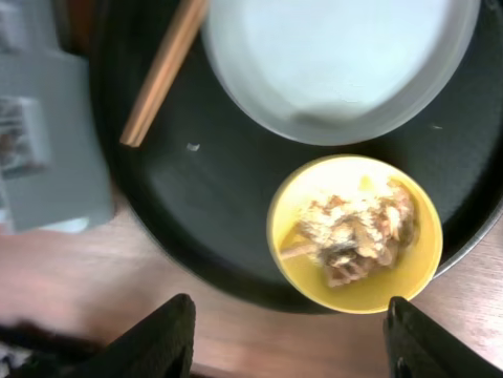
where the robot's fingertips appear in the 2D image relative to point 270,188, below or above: below
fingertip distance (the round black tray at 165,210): 11 inches
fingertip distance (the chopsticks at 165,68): 11 inches
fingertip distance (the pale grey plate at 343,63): 9 inches
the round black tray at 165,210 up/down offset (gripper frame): down: 4 inches
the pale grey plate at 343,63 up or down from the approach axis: up
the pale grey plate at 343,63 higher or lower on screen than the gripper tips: higher
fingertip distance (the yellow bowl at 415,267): 7 inches
